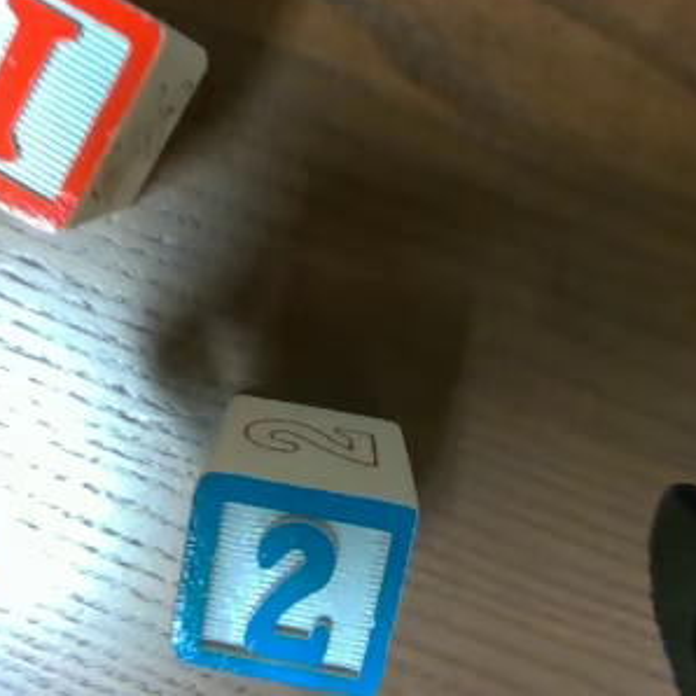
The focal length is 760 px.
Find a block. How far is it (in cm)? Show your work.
Location: (304, 496)
Edge pixels: (191, 523), (406, 566)
Apparent size = sqrt((406 - 191)^2 + (566 - 523)^2) = 219 px
Physical size ≈ 2.9 cm
Distance = focal length * physical size / apparent size = 760 * 2.9 / 219 = 10.1 cm
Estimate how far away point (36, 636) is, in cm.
13.8
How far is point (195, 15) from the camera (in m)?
0.118
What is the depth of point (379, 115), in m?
0.119
